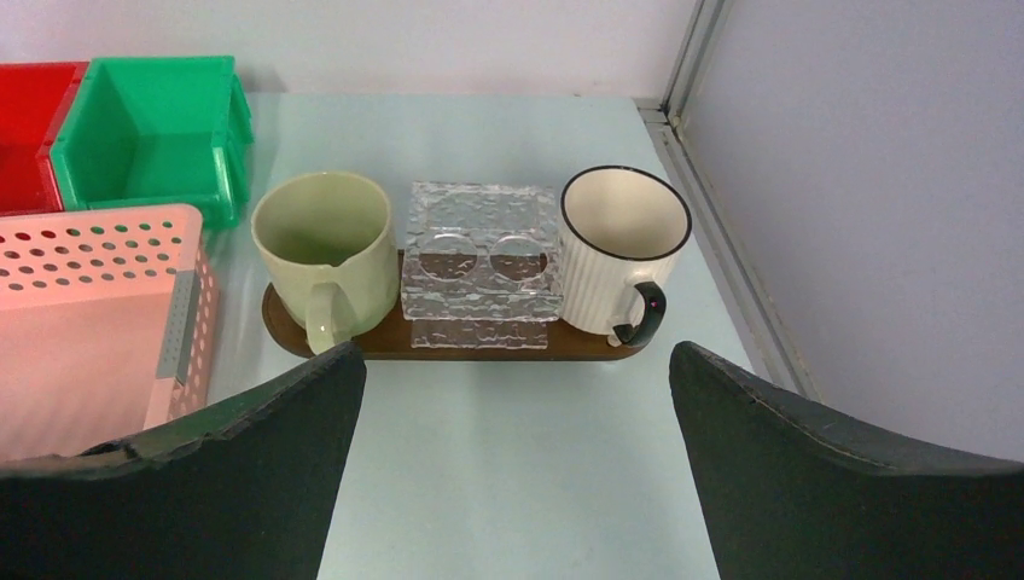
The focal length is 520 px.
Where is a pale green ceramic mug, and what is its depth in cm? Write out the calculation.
Location: (321, 218)
Endpoints: (300, 176), (371, 328)
Size in the image = sqrt((371 - 300)**2 + (328 - 176)**2) = 168 px
Physical size ~ 11.4 cm
Depth = focal length * physical size / size in the image = 520 * 11.4 / 168 = 35.3 cm
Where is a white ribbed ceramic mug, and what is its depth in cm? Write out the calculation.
Location: (623, 232)
Endpoints: (587, 331), (640, 170)
Size in the image = sqrt((640 - 587)**2 + (331 - 170)**2) = 169 px
Physical size ~ 12.1 cm
Depth = focal length * physical size / size in the image = 520 * 12.1 / 169 = 37.2 cm
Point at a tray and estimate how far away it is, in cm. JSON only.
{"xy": [574, 344], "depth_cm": 39.2}
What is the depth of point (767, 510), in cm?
9.2
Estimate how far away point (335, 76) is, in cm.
61.9
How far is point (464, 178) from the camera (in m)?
0.532
